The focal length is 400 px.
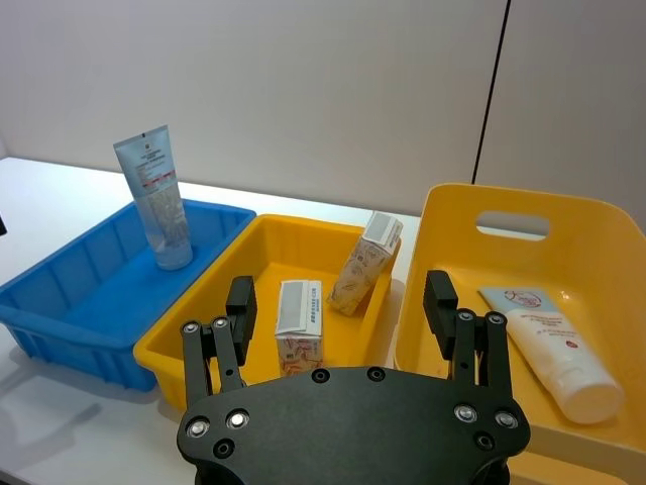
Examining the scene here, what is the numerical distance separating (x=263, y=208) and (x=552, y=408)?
0.45m

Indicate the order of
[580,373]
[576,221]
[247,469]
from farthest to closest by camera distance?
[576,221] → [580,373] → [247,469]

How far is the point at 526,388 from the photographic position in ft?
1.19

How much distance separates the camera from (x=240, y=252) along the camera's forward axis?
0.44 meters

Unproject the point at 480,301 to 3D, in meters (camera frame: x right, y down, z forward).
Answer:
(0.182, 0.071, 0.461)

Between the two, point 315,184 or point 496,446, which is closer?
point 496,446

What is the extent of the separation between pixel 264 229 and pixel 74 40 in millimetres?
461

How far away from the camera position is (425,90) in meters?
0.48

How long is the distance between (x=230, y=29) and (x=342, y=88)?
0.558ft

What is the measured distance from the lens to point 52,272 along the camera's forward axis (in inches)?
16.85

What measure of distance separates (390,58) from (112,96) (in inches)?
18.36

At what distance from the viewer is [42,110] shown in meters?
0.72

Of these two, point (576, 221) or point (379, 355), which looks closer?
point (379, 355)

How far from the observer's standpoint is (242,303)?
155 millimetres

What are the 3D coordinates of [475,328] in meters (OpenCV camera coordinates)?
(0.056, 0.033, 0.147)

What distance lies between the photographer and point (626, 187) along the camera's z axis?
0.47m

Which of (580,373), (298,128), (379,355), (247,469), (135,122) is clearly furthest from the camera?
(135,122)

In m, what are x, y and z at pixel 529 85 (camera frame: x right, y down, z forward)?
(0.231, -0.176, 0.444)

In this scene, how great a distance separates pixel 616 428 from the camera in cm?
32.0

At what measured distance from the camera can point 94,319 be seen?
442 mm

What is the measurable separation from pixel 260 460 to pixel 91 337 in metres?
0.29

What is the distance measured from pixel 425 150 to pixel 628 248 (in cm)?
25.6

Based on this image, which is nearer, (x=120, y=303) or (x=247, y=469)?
(x=247, y=469)
